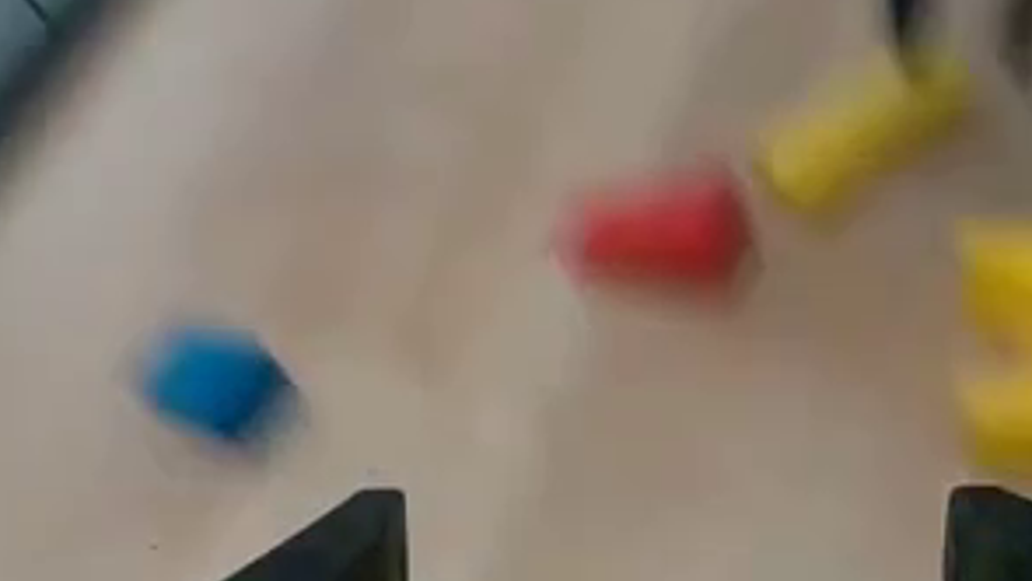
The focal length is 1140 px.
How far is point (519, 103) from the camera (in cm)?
43.1
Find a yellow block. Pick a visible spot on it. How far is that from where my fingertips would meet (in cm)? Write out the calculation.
Where the fingertips would meet: at (664, 551), depth: about 11.0 cm
Yellow block: at (855, 134), depth: about 36.6 cm
Forward = object depth - fingertip depth = 36.6 - 11.0 = 25.6 cm
Right of the fingertips: about 8.6 cm
Down from the fingertips: about -8.9 cm
Total distance = sqrt(forward^2 + right^2 + down^2) = sqrt(25.6^2 + 8.6^2 + (-8.9)^2) = 28.4 cm
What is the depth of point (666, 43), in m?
0.43
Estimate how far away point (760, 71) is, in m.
0.41
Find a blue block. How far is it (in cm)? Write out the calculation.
Pixel: (218, 386)
Opposite edges: (159, 360), (277, 403)
Size in the image = sqrt((277 - 159)^2 + (403 - 360)^2) = 126 px
Actual size: about 4.1 cm
Distance from the camera = focal length * actual size / size in the image = 1140 * 4.1 / 126 = 37.1 cm
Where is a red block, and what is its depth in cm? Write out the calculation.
Pixel: (662, 232)
Opposite edges: (575, 227), (746, 227)
Size in the image = 746 - 575 = 171 px
Actual size: about 5.7 cm
Distance from the camera = focal length * actual size / size in the image = 1140 * 5.7 / 171 = 38.0 cm
